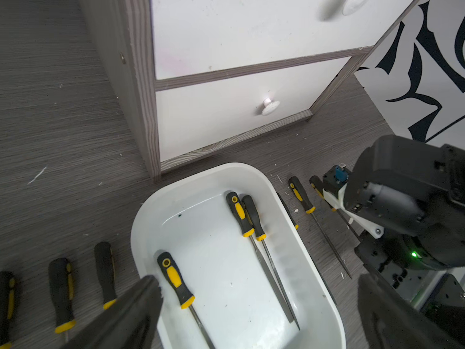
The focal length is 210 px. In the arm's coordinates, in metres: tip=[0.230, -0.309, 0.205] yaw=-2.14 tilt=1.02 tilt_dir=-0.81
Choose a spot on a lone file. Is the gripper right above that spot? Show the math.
Lone file: pixel (175, 280)
Spot straight below the gripper: (198, 291)
Offset right in the image ≈ -0.028 m
Offset up in the image ≈ 0.008 m
Image right, in the arm's axes = (cos(yaw), sin(yaw)) = (cos(-2.14), sin(-2.14)) = (-0.539, -0.842)
Image up, in the arm's axes = (-sin(yaw), cos(yaw)) = (0.842, -0.539)
Move = offset right × image right + offset up × image up = -0.028 × (-0.539, -0.842) + 0.008 × (0.842, -0.539) = (0.022, 0.019) m
New position = tip + move = (0.230, -0.309) + (0.022, 0.019) = (0.252, -0.290) m
Length of the move = √(0.022² + 0.019²) = 0.029 m
Lined up (within 0.02 m)? 0.029 ≥ 0.02, so no
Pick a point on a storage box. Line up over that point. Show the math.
Storage box: pixel (137, 235)
Spot straight below the gripper: (198, 291)
Offset right in the image ≈ -0.070 m
Offset up in the image ≈ 0.042 m
Image right, in the arm's axes = (cos(yaw), sin(yaw)) = (cos(-2.14), sin(-2.14)) = (-0.539, -0.842)
Image up, in the arm's axes = (-sin(yaw), cos(yaw)) = (0.842, -0.539)
Move = offset right × image right + offset up × image up = -0.070 × (-0.539, -0.842) + 0.042 × (0.842, -0.539) = (0.073, 0.036) m
New position = tip + move = (0.230, -0.309) + (0.073, 0.036) = (0.303, -0.273) m
Length of the move = √(0.073² + 0.036²) = 0.081 m
Lined up before moving (within 0.02 m)? 0.081 ≥ 0.02, so no
